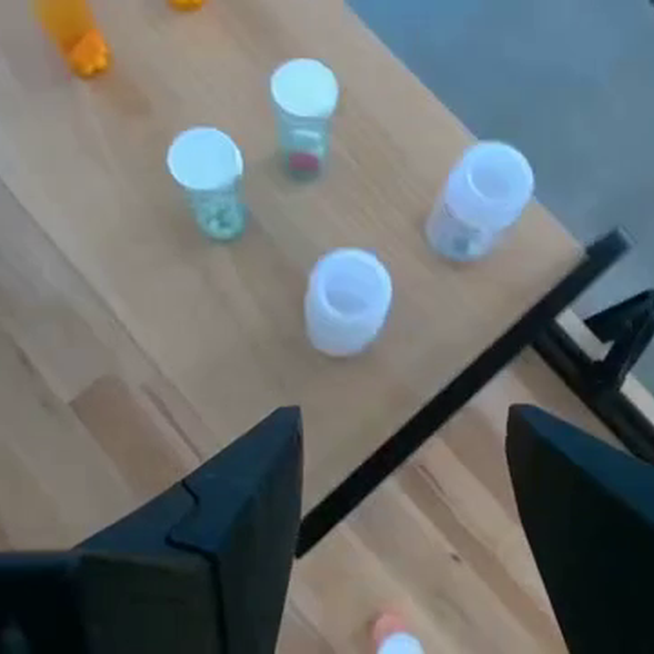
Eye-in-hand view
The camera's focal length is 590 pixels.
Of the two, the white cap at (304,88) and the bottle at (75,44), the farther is the bottle.
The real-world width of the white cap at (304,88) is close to 26 mm.
